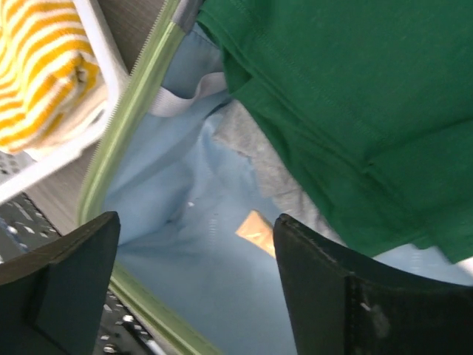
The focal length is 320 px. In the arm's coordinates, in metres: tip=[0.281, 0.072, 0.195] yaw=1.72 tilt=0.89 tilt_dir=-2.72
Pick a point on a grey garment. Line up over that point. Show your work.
Grey garment: at (264, 163)
Spot straight below the gripper: (252, 195)
Error right in the image ≈ 0.017 m
Error up in the image ≈ 0.030 m
Image right, in the arm's axes = (cos(yaw), sin(yaw)) = (cos(1.72), sin(1.72)) = (-0.149, 0.989)
Image up, in the arm's axes = (-sin(yaw), cos(yaw)) = (-0.989, -0.149)
Move = error right · image right + error up · image up = 0.017 · (-0.149, 0.989) + 0.030 · (-0.989, -0.149) = (-0.032, 0.012) m
Target = tip + move = (0.281, 0.072) + (-0.032, 0.012) = (0.249, 0.084) m
Length of the move = √((-0.032)² + 0.012²) = 0.034 m
Lined up already (within 0.02 m)? 0.034 ≥ 0.02, so no
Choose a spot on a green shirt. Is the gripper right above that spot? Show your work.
Green shirt: at (371, 111)
Spot straight below the gripper: (252, 195)
Error right in the image ≈ 0.091 m
Error up in the image ≈ 0.063 m
Image right, in the arm's axes = (cos(yaw), sin(yaw)) = (cos(1.72), sin(1.72)) = (-0.149, 0.989)
Image up, in the arm's axes = (-sin(yaw), cos(yaw)) = (-0.989, -0.149)
Move = error right · image right + error up · image up = 0.091 · (-0.149, 0.989) + 0.063 · (-0.989, -0.149) = (-0.076, 0.081) m
Target = tip + move = (0.281, 0.072) + (-0.076, 0.081) = (0.205, 0.153) m
Length of the move = √((-0.076)² + 0.081²) = 0.111 m
Lined up (within 0.02 m)? 0.111 ≥ 0.02, so no
